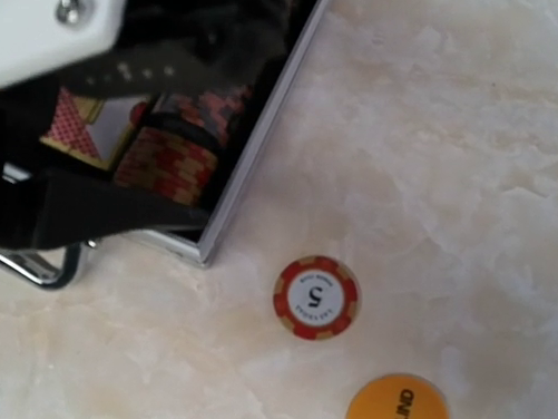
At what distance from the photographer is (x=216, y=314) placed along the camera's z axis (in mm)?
261

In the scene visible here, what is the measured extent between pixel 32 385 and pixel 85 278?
0.056 m

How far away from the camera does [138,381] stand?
248 millimetres

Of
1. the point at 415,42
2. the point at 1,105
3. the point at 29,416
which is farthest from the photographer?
the point at 415,42

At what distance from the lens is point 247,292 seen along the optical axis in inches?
10.42

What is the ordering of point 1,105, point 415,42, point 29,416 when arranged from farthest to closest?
1. point 415,42
2. point 29,416
3. point 1,105

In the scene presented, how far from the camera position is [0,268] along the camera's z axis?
25.9 centimetres

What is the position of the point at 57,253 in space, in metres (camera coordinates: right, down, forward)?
(-0.107, 0.021, 0.263)

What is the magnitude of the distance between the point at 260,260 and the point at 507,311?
0.125 meters

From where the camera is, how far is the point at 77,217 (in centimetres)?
15.4

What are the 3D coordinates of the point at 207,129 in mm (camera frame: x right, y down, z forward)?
(-31, -35, 245)

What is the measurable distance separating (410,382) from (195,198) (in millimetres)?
129

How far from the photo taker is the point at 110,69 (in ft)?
0.340

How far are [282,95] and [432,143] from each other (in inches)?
3.38

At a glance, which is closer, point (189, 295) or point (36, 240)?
point (36, 240)

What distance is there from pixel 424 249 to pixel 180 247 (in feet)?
0.395

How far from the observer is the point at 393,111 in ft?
0.984

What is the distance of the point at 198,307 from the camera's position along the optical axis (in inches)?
10.27

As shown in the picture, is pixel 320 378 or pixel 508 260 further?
pixel 508 260

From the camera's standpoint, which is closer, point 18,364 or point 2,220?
point 2,220

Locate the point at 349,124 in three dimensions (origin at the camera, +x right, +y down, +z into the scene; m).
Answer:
(0.037, -0.045, 0.296)

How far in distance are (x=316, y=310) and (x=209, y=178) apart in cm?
7.8

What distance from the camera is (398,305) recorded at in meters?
0.267
